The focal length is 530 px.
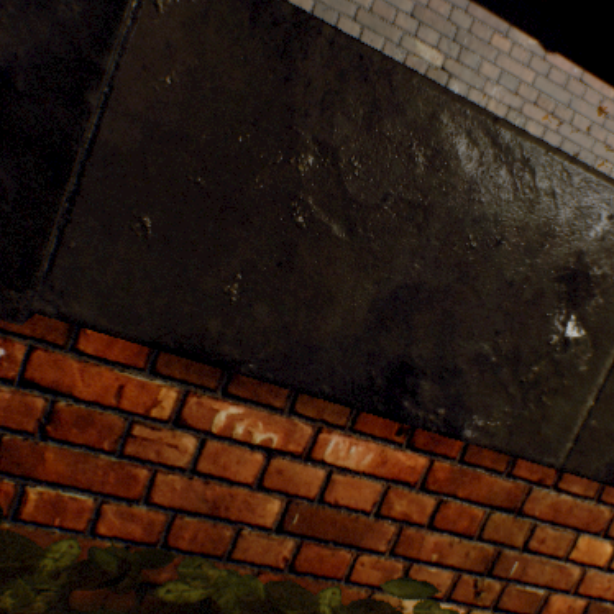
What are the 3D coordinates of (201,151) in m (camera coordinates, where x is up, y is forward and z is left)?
(0.29, 0.99, 0.19)

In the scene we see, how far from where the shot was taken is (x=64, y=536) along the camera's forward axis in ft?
3.96

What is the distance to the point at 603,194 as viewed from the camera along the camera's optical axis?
113 cm

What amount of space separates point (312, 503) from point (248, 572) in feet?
0.75

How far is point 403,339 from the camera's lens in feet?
3.75

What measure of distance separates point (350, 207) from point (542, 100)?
9.94 feet

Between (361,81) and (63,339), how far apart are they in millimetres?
779

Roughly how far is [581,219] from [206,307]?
85 cm

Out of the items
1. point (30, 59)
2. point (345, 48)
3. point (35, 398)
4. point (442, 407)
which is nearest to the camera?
point (30, 59)

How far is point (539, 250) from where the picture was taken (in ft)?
3.75

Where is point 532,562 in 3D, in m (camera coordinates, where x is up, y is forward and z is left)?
(-0.72, 1.44, -0.64)

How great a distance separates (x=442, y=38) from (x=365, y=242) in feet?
8.98

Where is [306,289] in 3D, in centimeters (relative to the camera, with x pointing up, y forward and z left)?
(4, 108, 0)

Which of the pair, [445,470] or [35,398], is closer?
[35,398]

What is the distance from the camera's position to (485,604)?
57.2 inches

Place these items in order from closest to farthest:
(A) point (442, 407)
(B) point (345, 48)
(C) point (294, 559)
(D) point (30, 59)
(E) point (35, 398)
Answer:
(D) point (30, 59)
(B) point (345, 48)
(E) point (35, 398)
(A) point (442, 407)
(C) point (294, 559)

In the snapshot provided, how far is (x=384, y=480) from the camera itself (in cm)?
130

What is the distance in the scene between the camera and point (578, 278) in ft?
3.85

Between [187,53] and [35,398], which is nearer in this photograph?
[187,53]

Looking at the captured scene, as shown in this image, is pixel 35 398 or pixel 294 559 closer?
pixel 35 398

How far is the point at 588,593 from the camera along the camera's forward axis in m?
1.51

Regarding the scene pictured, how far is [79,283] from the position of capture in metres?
1.02

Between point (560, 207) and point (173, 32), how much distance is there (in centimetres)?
86
